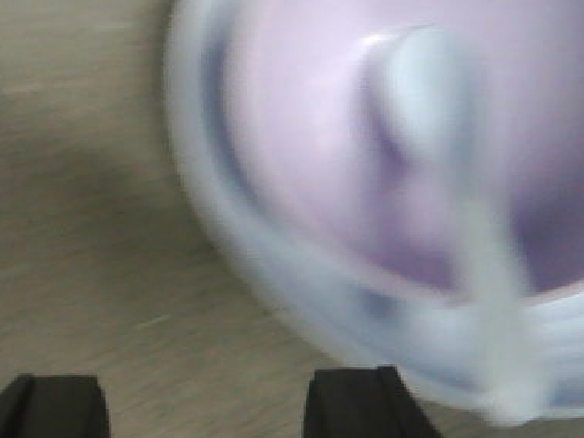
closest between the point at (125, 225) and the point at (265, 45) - the point at (265, 45)
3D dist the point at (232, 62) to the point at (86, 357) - 12.8 cm
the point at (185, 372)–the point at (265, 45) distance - 12.6 cm
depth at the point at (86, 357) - 29.1 cm
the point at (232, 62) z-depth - 29.4 cm
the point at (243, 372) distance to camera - 28.8 cm
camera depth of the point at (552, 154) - 28.6 cm
